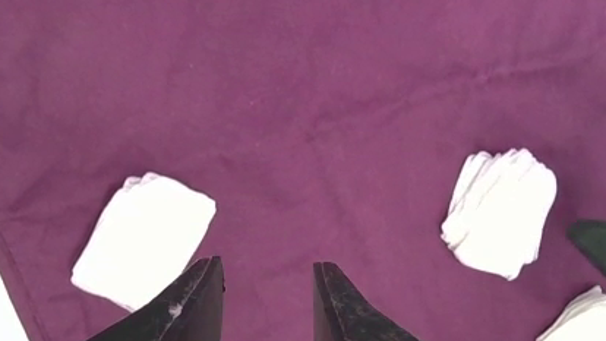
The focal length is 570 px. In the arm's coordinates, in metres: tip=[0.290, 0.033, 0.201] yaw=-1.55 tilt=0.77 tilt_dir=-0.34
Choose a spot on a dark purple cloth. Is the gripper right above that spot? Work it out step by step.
Dark purple cloth: at (292, 31)
Going straight down, the gripper lands at: (176, 182)
Gap right in the picture ≈ 0.070 m
Gap up in the picture ≈ 0.082 m
Picture right, in the arm's axes = (cos(yaw), sin(yaw)) = (cos(-1.55), sin(-1.55)) = (0.021, -1.000)
Picture up, in the arm's axes = (-sin(yaw), cos(yaw)) = (1.000, 0.021)
Move = gap right × picture right + gap up × picture up = 0.070 × (0.021, -1.000) + 0.082 × (1.000, 0.021) = (0.083, -0.068) m
Target = tip + move = (0.290, 0.033) + (0.083, -0.068) = (0.373, -0.035) m
Length of the move = √(0.083² + (-0.068)²) = 0.107 m
Lined up (within 0.02 m)? 0.107 ≥ 0.02, so no
